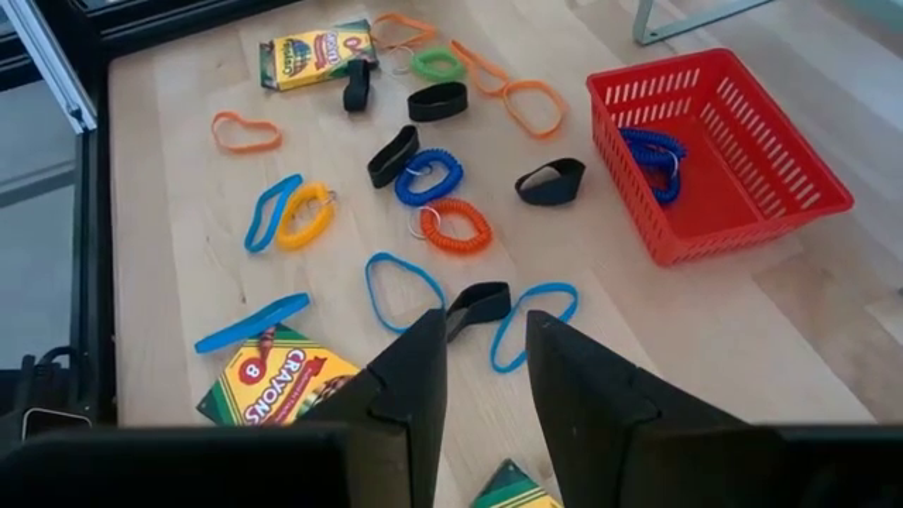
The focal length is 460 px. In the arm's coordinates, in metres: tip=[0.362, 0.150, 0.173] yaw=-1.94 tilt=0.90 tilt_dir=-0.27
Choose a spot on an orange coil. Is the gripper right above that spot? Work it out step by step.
Orange coil: pixel (449, 205)
Spot straight below the gripper: (503, 445)
Offset right in the image: about -0.032 m
Offset up in the image: about 0.172 m
Image right, in the arm's axes = (cos(yaw), sin(yaw)) = (cos(-1.94), sin(-1.94)) = (-0.361, -0.933)
Image up, in the arm's axes = (-sin(yaw), cos(yaw)) = (0.933, -0.361)
Move = offset right * image right + offset up * image up = -0.032 * (-0.361, -0.933) + 0.172 * (0.933, -0.361) = (0.172, -0.032) m
Target = tip + move = (0.362, 0.150) + (0.172, -0.032) = (0.534, 0.118) m
Length of the move = sqrt(0.172^2 + (-0.032)^2) = 0.175 m
Lined up (within 0.02 m)? 0.175 >= 0.02, so no
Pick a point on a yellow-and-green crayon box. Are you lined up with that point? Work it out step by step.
Yellow-and-green crayon box: pixel (305, 57)
Spot straight below the gripper: (503, 445)
Offset right in the image: about -0.176 m
Offset up in the image: about 0.354 m
Image right, in the arm's axes = (cos(yaw), sin(yaw)) = (cos(-1.94), sin(-1.94)) = (-0.361, -0.933)
Image up, in the arm's axes = (-sin(yaw), cos(yaw)) = (0.933, -0.361)
Move = offset right * image right + offset up * image up = -0.176 * (-0.361, -0.933) + 0.354 * (0.933, -0.361) = (0.394, 0.036) m
Target = tip + move = (0.362, 0.150) + (0.394, 0.036) = (0.756, 0.186) m
Length of the move = sqrt(0.394^2 + 0.036^2) = 0.396 m
Lined up (within 0.02 m)? 0.396 >= 0.02, so no
